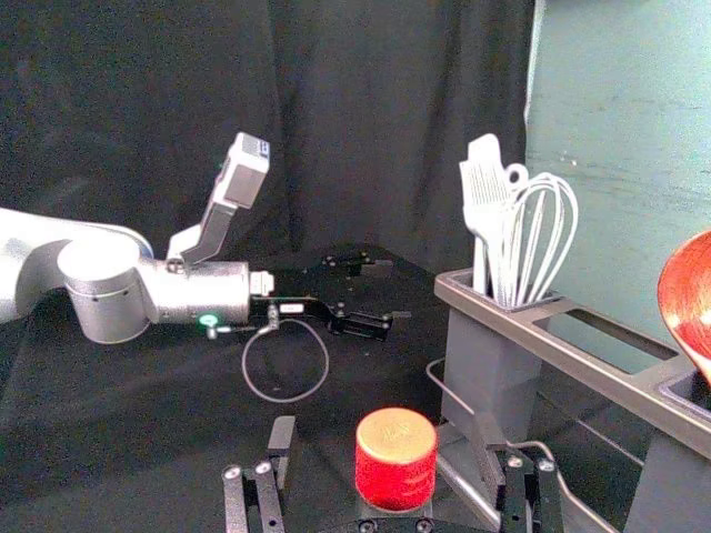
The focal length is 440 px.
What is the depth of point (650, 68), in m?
0.675
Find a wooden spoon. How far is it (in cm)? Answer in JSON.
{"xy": [684, 280], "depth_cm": 20.6}
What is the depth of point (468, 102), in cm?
85.4
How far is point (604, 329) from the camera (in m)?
0.271
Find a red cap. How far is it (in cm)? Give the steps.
Pixel: (396, 439)
Opposite edges: (393, 511), (398, 408)
Apparent span = sqrt((398 - 393)**2 + (511 - 408)**2) = 103 px
Actual span ~ 3.5 cm
Distance from the camera = focal length * actual span / apparent span = 440 * 3.5 / 103 = 15.0 cm
